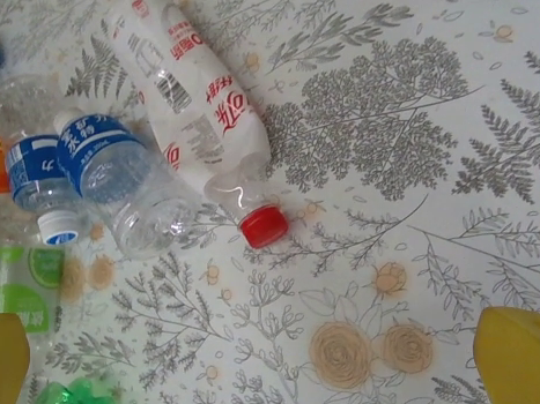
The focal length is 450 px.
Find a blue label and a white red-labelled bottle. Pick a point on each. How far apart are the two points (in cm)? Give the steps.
Blue label: pixel (89, 133), depth ~ 35.3 cm
White red-labelled bottle: pixel (208, 127), depth ~ 34.1 cm
Gap across the image ~ 9.4 cm
Depth gap = 35.3 - 34.1 = 1.2 cm
Total distance = sqrt(gap across the image**2 + depth gap**2) = sqrt(9.4**2 + 1.2**2) = 9.5 cm
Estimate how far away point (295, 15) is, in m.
0.347
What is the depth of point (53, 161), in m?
0.392
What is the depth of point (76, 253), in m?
0.417
